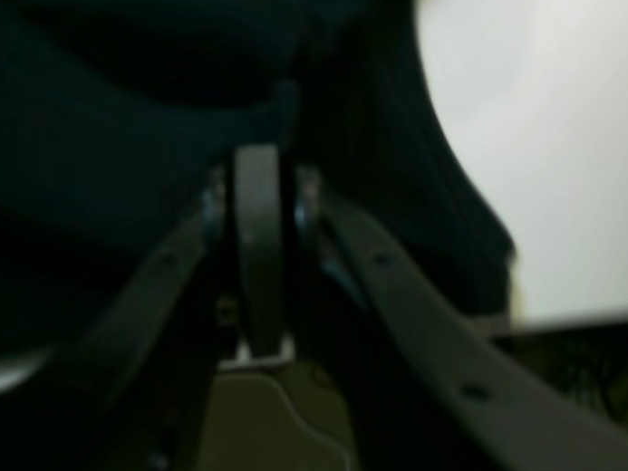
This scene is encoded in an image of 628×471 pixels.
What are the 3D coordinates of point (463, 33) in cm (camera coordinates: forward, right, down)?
(21.3, 6.3, -8.6)

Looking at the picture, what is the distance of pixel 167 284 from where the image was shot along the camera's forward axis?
0.253ft

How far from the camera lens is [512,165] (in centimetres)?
21.7

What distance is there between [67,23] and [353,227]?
138 mm

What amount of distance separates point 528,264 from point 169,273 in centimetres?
17.9

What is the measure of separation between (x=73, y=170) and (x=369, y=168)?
10.3cm

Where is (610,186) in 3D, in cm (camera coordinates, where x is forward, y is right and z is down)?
(22.7, 13.0, -2.2)

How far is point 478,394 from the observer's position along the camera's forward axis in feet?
0.194

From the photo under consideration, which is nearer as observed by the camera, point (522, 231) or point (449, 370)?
point (449, 370)

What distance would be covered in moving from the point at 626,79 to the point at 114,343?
250mm

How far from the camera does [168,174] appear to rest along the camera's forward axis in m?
0.167

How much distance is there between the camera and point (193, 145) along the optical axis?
0.170 m

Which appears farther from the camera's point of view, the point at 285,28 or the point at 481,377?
the point at 285,28

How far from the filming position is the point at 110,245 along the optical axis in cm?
15.9

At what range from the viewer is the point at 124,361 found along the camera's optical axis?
0.061m

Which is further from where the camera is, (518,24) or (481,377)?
(518,24)

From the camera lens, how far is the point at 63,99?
0.164 m

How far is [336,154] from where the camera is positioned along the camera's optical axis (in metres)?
0.182

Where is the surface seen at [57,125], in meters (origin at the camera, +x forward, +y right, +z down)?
(0.161, -0.087, -0.037)

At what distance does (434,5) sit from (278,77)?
8.2 centimetres

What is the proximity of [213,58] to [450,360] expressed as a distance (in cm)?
14.3
